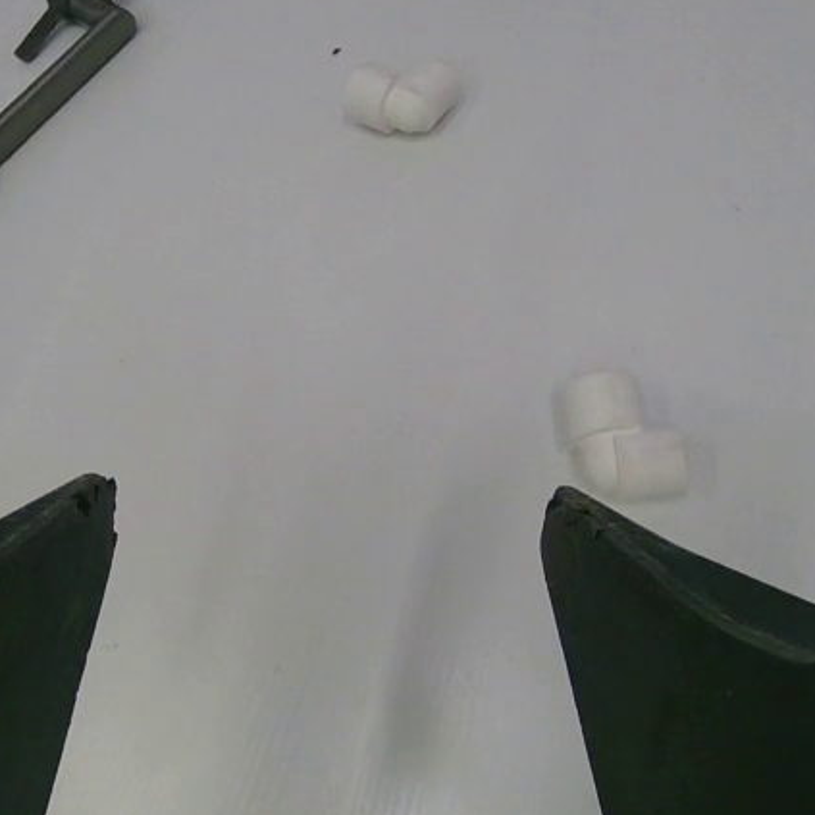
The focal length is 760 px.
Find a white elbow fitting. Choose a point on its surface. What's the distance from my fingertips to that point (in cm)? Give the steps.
Where the fingertips would meet: pixel (324, 498), depth ≈ 14.9 cm
White elbow fitting: pixel (629, 461), depth ≈ 33.7 cm
Forward = object depth − fingertip depth = 33.7 − 14.9 = 18.8 cm
Right of the fingertips ≈ 13.3 cm
Down from the fingertips ≈ 0.6 cm
Total distance = √(forward² + right² + down²) = √(18.8² + 13.3² + 0.6²) = 23.0 cm
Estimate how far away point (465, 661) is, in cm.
34.7
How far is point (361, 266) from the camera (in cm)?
45.1
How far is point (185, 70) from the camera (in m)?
0.56
